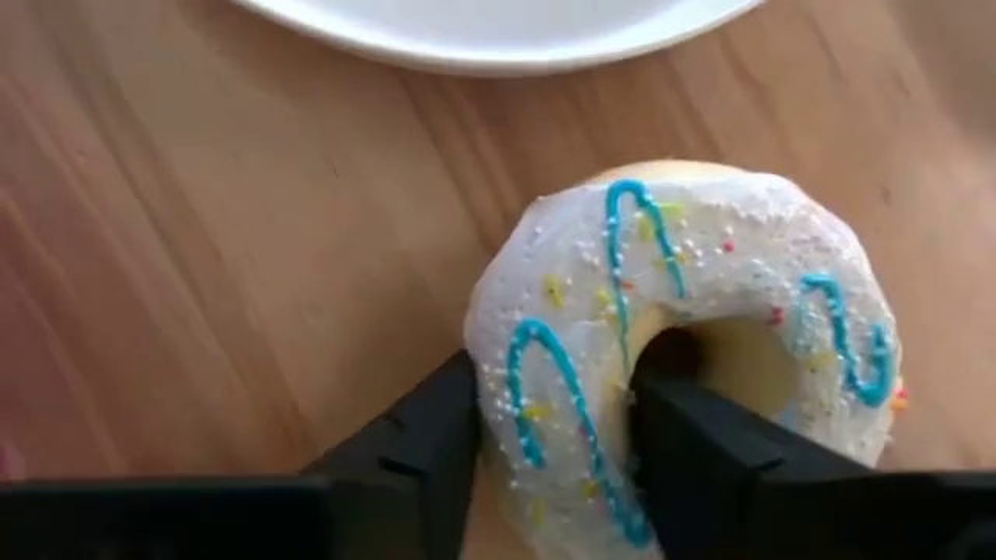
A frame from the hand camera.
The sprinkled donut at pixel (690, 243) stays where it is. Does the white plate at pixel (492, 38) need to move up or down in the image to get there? down
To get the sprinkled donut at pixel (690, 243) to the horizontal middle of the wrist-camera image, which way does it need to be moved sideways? left
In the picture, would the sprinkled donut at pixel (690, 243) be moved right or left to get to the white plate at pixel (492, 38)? left
